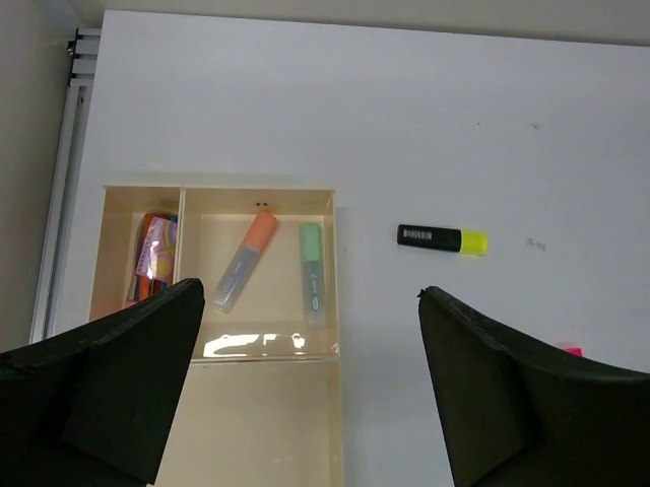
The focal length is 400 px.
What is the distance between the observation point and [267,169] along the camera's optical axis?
1.569 ft

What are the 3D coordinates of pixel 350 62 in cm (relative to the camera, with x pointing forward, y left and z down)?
(53.1, -3.5, -24.7)

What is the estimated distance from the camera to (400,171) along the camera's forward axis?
49.7 centimetres

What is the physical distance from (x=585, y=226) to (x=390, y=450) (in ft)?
1.207

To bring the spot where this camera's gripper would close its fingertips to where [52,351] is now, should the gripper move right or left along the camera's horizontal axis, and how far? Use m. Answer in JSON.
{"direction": "left", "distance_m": 0.049}

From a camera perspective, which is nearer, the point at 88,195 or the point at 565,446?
the point at 565,446

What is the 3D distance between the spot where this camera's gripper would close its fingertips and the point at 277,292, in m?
0.295

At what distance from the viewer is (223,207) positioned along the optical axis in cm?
43.7

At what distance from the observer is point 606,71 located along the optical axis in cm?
57.5

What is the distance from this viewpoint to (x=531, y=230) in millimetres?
495

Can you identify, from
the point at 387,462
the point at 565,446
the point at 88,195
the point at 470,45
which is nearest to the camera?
the point at 565,446

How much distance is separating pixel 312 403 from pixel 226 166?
0.932 ft

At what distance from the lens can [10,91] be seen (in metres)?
0.409

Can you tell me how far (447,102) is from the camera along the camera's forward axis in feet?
1.741

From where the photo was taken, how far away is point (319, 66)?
0.524 m

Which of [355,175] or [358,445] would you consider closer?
[358,445]

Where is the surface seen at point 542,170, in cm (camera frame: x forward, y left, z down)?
(51.9, -28.6, -10.0)

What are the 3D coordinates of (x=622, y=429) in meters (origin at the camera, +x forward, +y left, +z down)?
(0.052, -0.039, 0.024)

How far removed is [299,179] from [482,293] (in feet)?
0.841

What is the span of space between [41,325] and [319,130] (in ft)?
1.255

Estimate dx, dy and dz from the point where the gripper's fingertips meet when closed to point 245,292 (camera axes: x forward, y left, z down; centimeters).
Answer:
(28.6, 8.1, 3.3)

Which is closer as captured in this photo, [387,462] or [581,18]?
[387,462]

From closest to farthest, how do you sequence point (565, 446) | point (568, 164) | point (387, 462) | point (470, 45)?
point (565, 446) → point (387, 462) → point (568, 164) → point (470, 45)

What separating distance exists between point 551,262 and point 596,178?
14.3cm

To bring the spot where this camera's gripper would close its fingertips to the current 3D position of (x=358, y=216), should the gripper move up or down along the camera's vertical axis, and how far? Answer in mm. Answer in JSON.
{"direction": "up", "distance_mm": 53}

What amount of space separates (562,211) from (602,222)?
5.6 cm

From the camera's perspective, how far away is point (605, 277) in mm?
489
